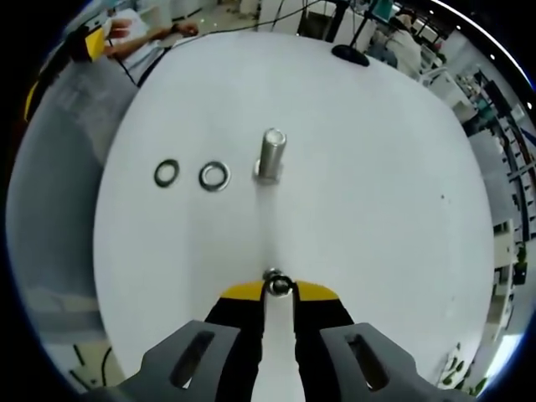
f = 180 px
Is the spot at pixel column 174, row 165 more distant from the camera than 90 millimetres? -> yes
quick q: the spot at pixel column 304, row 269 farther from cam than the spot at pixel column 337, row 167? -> no
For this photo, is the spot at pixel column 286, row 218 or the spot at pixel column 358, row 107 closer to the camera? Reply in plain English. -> It looks like the spot at pixel column 286, row 218 is nearer.
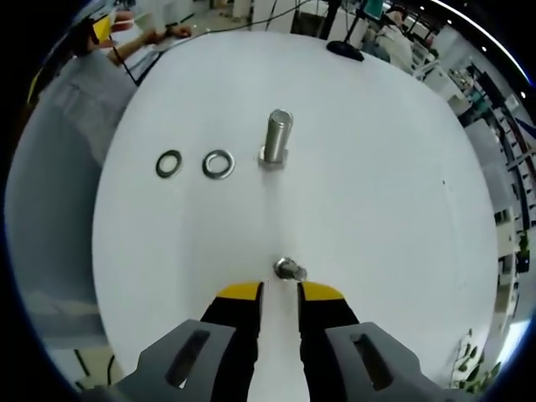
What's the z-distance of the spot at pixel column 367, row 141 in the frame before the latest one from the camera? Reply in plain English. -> 231 millimetres from the camera.
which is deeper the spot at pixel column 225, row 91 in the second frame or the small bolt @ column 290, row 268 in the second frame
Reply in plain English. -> I'd go with the spot at pixel column 225, row 91 in the second frame.
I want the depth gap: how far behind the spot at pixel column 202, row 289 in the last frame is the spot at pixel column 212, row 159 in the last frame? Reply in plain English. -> It's 38 millimetres deeper.
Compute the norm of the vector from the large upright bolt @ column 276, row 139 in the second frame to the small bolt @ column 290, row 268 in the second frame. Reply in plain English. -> About 114 millimetres, straight-line.
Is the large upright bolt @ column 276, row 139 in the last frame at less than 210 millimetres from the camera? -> yes
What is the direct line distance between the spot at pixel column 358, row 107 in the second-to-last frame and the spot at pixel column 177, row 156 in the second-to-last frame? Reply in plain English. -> Somewhere around 295 millimetres.
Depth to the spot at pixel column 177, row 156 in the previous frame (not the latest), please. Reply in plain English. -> Roughly 185 millimetres from the viewpoint.
